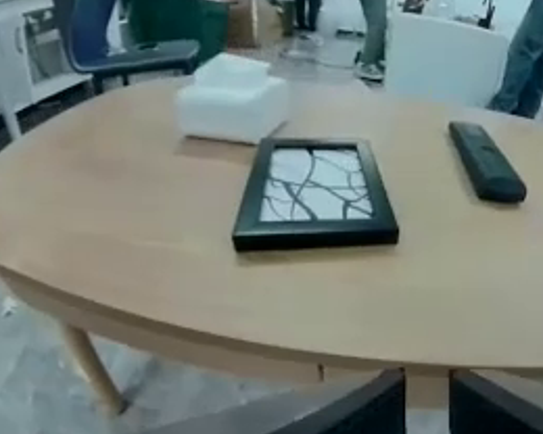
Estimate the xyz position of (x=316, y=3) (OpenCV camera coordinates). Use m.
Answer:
(0.411, -3.154, 4.264)

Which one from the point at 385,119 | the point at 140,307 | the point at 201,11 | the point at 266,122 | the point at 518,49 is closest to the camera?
the point at 140,307

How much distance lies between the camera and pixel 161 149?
14.46 inches

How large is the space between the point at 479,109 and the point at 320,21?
16.695ft

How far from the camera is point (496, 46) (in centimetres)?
139.2

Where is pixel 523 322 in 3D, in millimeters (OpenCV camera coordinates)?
(141, 67, 139)

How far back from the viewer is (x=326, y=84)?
0.55m

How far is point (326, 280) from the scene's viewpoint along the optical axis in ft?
0.64

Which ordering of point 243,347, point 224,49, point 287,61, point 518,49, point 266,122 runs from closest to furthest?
point 243,347 → point 266,122 → point 518,49 → point 287,61 → point 224,49

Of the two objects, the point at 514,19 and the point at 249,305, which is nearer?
the point at 249,305

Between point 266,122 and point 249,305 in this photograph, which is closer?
point 249,305

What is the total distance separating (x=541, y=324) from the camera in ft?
0.44

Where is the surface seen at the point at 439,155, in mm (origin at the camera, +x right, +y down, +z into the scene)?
(180, -71, 312)

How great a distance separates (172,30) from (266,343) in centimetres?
303.1

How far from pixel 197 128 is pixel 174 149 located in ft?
0.11

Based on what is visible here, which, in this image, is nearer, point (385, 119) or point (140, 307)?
point (140, 307)

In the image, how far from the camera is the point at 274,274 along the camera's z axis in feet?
0.67

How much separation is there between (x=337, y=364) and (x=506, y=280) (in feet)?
0.41

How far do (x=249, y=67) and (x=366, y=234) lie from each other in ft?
0.79

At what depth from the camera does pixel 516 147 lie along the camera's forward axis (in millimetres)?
328

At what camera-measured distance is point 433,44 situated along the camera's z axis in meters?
1.58

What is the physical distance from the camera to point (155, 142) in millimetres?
382

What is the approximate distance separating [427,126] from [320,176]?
0.22 m
